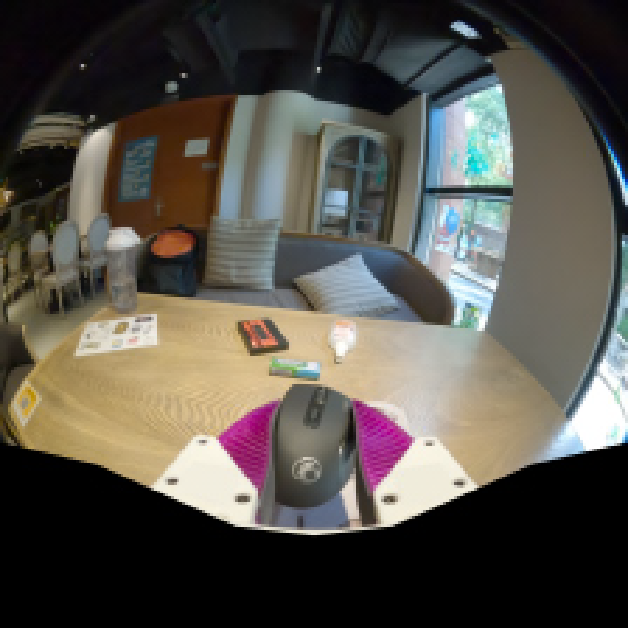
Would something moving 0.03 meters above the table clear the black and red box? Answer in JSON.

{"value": true}

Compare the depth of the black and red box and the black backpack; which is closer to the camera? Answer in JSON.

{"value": "black and red box"}

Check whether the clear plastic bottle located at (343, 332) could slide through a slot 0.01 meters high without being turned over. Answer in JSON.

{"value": false}

